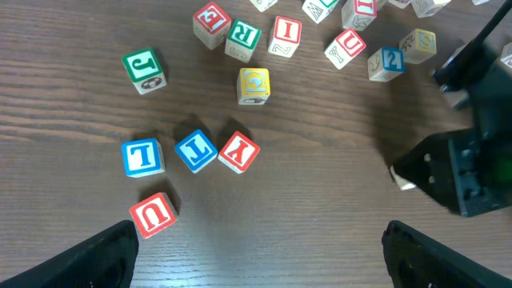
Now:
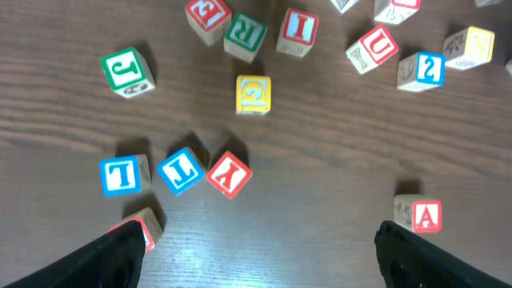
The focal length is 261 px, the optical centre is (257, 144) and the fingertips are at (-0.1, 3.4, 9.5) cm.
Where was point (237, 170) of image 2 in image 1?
[246, 146]
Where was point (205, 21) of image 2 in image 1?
[210, 26]
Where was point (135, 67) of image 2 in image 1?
[153, 63]
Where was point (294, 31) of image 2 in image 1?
[283, 33]
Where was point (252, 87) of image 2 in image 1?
[253, 77]
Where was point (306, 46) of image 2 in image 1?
[293, 45]
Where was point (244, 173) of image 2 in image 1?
[253, 148]
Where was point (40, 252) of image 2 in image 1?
[55, 244]
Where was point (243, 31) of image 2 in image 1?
[242, 33]
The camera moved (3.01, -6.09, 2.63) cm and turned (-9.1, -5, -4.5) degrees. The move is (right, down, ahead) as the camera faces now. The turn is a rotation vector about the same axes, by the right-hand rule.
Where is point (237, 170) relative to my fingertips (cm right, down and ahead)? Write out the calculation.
In image 1: (246, 146)
Lens distortion: small
Without the rotation = (246, 146) rotated by (9.1, 5, 4.5) degrees = (270, 104)
Disparity in y = 104 - 170 = -66 px
Pixels from centre = 104 - 144 = -40 px
Depth = (focal length · move down - pixels from centre · move ahead) / disparity = (261 · (-6.09) - (-40) · 2.63) / (-66) = (-1589.49 - (-105.2)) / (-66) = -1484.29 / (-66) = 22.5 cm
Right of the camera = (x - centre x) · depth / focal length = (237 - 257) · 22.5 / 261 = -1.7 cm
Down from the camera = (y - centre y) · depth / focal length = (170 - 144) · 22.5 / 261 = 2.2 cm
From the fingertips = (right, down, depth) - fingertips = (-1.7, 2.2, 22.5) - (-0.1, 3.4, 9.5) = (-1.6, -1.2, 13.0) cm
Between the fingers? no
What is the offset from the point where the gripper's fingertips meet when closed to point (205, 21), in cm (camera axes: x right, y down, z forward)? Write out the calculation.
In image 1: (210, 26)
Lens distortion: small
Without the rotation = (210, 26) rotated by (9.1, 5, 4.5) degrees = (242, -29)
Disparity in y = -29 - 21 = -50 px
Pixels from centre = -29 - 144 = -173 px
Depth = (focal length · move down - pixels from centre · move ahead) / disparity = (261 · (-6.09) - (-173) · 2.63) / (-50) = (-1589.49 - (-454.99)) / (-50) = -1134.5 / (-50) = 22.7 cm
Right of the camera ≈ -4.6 cm
Down from the camera ≈ -10.9 cm
From the fingertips = (right, down, depth) - fingertips = (-4.6, -10.9, 22.7) - (-0.1, 3.4, 9.5) = (-4.5, -14.3, 13.2) cm
Between the fingers? no
